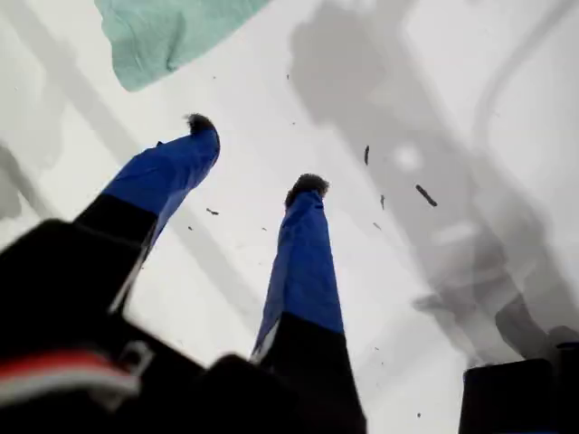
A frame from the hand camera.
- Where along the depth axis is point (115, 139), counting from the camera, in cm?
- About 34.3 cm.
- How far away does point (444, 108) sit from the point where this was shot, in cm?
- About 22.3 cm.
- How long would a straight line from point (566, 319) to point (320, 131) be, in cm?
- About 16.8 cm.
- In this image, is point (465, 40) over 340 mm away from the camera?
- No.
